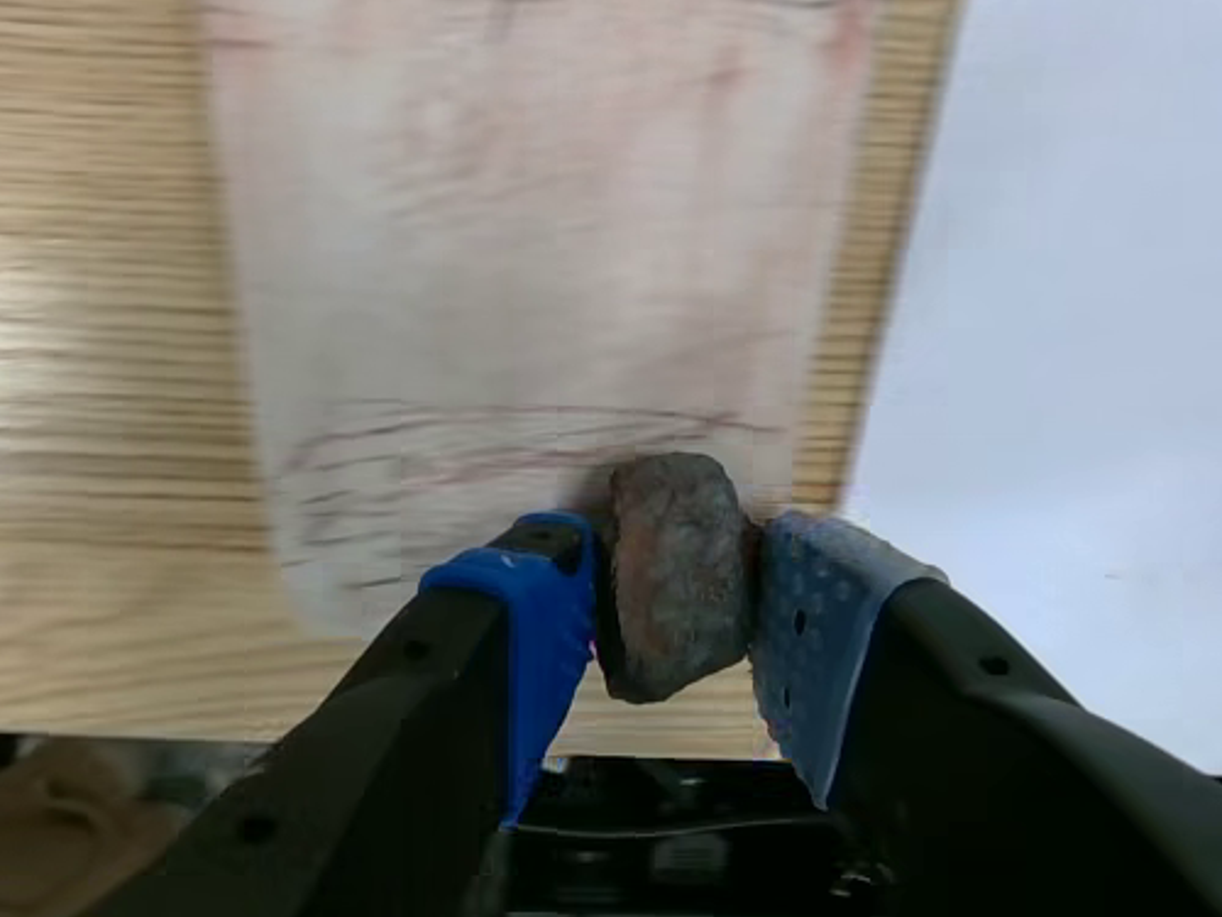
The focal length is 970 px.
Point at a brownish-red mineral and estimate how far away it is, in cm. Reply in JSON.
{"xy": [678, 551], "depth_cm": 13.7}
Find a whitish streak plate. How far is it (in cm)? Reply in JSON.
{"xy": [536, 209], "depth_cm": 10.6}
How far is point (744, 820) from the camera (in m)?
0.424
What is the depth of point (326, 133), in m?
0.101
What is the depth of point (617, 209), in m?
0.106
